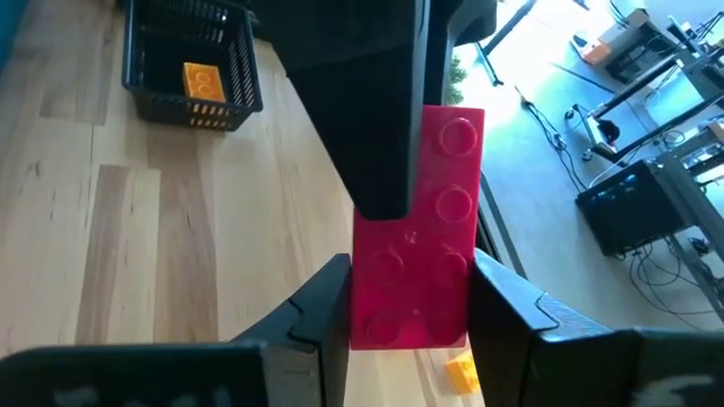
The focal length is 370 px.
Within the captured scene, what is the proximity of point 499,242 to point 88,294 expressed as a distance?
1910mm

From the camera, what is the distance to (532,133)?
111.42 inches

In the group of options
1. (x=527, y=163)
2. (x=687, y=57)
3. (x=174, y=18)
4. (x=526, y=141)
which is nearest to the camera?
(x=174, y=18)

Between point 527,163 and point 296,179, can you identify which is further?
point 527,163

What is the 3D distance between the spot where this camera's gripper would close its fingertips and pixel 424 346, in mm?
25

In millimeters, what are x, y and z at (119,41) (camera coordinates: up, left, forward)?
(165, 254, 368)

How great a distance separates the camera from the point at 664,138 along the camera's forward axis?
2978mm

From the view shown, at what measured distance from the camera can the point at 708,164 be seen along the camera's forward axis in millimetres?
2480

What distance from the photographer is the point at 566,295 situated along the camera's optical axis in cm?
201.0

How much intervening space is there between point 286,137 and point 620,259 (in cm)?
283.1

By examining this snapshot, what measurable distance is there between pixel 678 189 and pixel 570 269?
0.857 metres

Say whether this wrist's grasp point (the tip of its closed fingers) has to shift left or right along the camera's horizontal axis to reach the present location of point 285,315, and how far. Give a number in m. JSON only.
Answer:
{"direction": "left", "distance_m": 0.026}

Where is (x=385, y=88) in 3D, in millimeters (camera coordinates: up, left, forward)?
(22, -3, 71)

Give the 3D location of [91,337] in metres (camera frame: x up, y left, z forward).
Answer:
(-0.089, 0.185, 0.241)

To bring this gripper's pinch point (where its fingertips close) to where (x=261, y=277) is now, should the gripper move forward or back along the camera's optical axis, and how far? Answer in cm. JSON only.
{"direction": "forward", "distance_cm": 21.3}

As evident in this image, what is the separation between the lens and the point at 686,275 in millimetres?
2641

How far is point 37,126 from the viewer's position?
11.41 inches

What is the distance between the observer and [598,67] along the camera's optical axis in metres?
4.434

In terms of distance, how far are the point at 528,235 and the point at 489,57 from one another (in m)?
1.778

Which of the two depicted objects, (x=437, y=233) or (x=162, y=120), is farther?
(x=162, y=120)

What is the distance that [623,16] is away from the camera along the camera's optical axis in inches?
156.93

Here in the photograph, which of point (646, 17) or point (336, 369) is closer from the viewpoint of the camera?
point (336, 369)

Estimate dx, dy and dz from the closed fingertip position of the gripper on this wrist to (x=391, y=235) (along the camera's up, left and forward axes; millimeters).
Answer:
(11, 5, -21)

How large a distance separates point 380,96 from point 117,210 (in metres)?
0.298

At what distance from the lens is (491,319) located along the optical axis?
7.7 centimetres

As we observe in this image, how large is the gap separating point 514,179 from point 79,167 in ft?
7.775

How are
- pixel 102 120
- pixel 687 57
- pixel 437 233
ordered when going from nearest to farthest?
pixel 437 233
pixel 102 120
pixel 687 57
